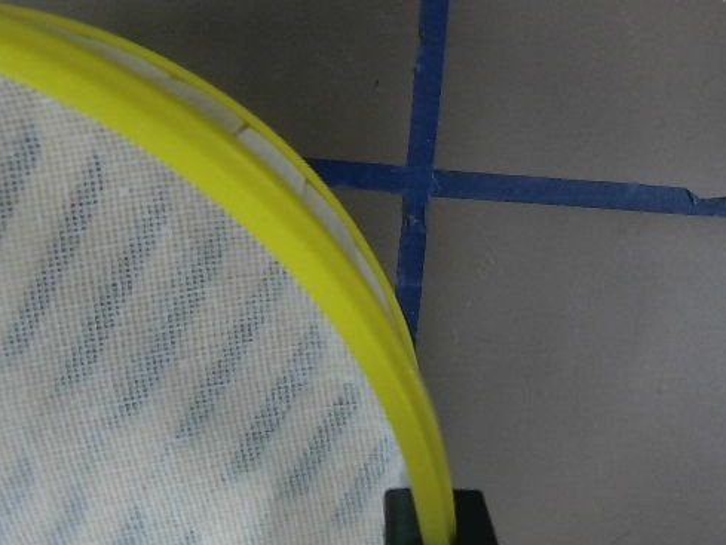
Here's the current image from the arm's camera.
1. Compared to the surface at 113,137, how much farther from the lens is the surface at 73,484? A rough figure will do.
about 3cm
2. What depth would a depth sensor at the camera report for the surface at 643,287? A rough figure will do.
about 26cm
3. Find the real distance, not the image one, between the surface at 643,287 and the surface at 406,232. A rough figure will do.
about 10cm
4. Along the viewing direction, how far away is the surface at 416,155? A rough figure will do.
about 25cm
